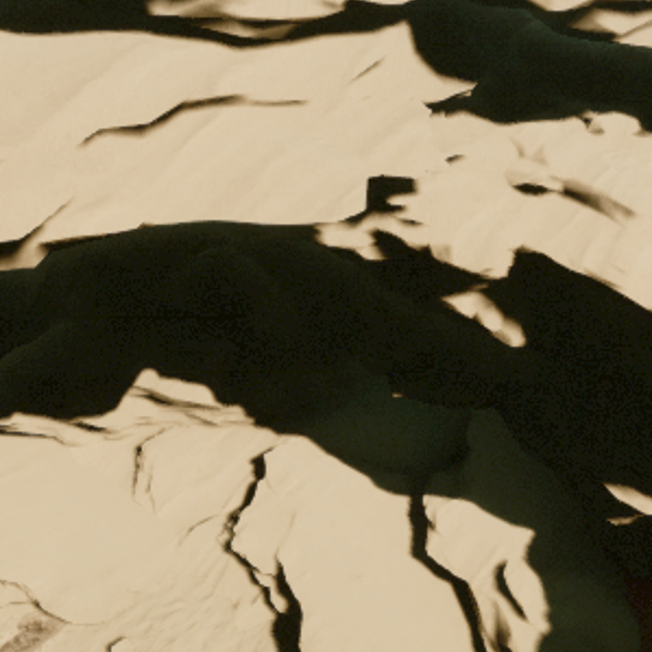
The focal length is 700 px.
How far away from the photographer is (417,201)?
10.7 m

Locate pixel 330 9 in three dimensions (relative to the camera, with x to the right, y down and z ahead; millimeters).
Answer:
(115, -4428, 9735)

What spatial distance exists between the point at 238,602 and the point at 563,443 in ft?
29.3

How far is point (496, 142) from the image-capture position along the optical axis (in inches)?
465

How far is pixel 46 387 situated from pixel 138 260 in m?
6.17

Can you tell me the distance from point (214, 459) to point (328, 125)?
513 inches

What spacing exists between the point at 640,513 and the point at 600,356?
4.09 meters

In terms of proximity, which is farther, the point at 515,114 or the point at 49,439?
the point at 49,439

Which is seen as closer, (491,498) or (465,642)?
(465,642)

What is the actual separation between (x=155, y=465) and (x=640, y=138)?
15091 mm

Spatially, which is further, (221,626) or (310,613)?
(221,626)

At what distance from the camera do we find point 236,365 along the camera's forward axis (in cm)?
1999

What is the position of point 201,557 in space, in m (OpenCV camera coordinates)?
(-3.00, 5.86, 18.58)

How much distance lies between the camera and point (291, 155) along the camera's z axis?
9.38 meters

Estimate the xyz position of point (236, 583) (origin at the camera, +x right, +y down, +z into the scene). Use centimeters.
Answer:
(-207, 638, 1805)

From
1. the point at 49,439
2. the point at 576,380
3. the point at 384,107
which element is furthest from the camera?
the point at 49,439

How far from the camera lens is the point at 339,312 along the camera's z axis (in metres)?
15.6

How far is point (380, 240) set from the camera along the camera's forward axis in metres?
11.5

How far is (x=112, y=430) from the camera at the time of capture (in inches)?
836

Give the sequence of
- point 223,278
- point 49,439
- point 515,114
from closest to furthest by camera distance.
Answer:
point 515,114, point 223,278, point 49,439

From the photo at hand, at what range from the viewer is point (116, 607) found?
17969 millimetres

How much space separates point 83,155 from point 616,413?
1032 cm

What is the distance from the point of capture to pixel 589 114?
11.8 m
